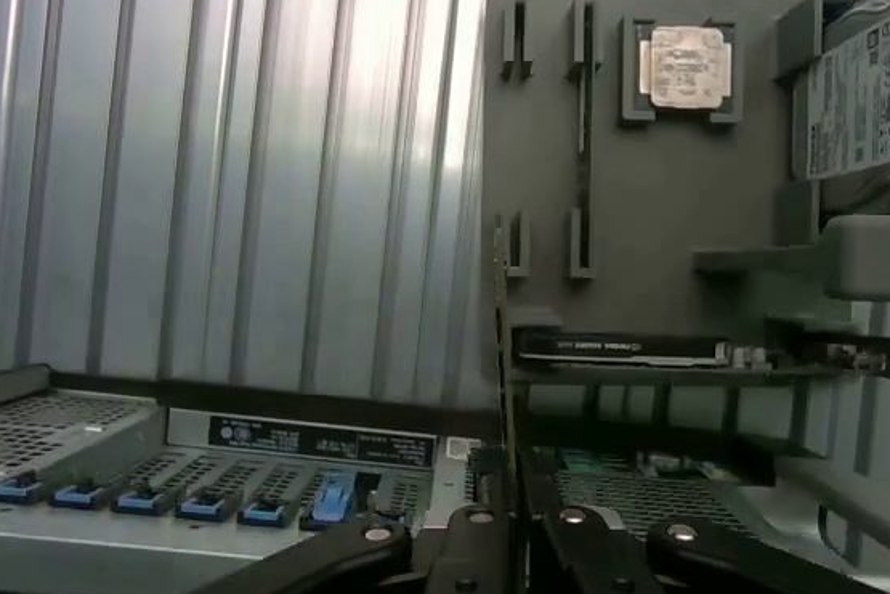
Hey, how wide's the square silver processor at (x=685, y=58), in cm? ~4.7 cm
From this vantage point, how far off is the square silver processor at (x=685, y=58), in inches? ~13.0 in
